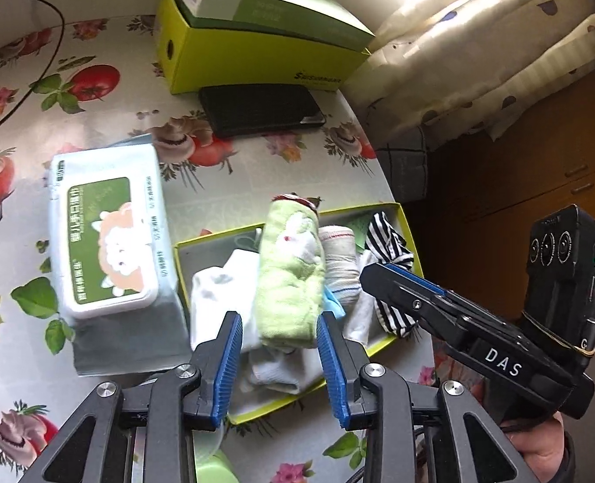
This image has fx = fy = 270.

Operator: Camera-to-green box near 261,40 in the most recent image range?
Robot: 0.231 m
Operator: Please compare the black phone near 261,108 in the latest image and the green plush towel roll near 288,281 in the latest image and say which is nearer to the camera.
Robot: the green plush towel roll
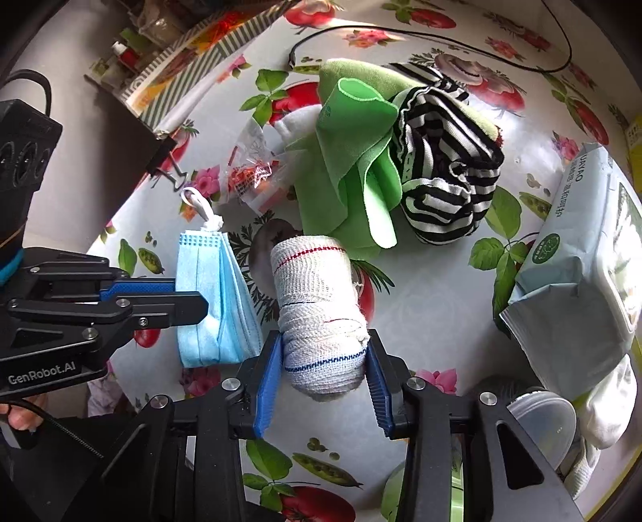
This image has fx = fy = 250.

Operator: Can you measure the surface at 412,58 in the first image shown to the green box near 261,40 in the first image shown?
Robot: 0.250 m
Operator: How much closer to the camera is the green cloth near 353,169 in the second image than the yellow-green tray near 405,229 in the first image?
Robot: 0.230 m
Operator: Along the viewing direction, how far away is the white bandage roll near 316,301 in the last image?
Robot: 0.110 m
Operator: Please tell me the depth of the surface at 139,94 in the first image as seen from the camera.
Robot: 0.233 m
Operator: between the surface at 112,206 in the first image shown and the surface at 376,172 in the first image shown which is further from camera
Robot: the surface at 376,172 in the first image shown
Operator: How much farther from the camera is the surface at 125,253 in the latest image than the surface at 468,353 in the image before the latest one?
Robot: 0.125 m
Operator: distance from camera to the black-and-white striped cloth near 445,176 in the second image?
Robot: 0.108 m
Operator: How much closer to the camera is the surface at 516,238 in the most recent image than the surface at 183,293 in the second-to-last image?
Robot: 0.054 m
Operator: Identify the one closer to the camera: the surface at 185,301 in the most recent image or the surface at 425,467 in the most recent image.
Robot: the surface at 425,467 in the most recent image
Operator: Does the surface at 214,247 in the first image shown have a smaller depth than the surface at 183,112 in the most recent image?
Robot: yes
